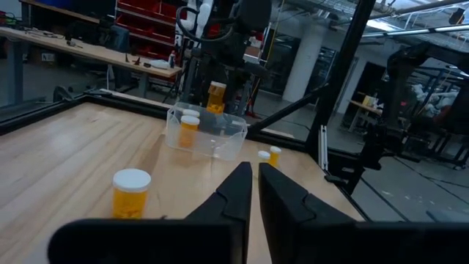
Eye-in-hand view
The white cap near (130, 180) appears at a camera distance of 11 inches.
